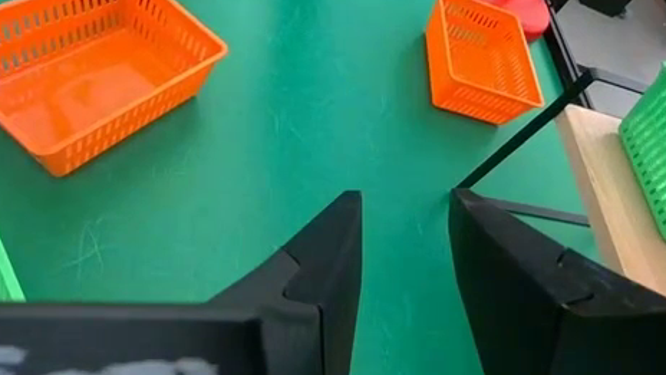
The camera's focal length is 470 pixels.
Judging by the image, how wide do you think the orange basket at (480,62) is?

4.7 in

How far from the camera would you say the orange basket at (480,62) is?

22.1 in

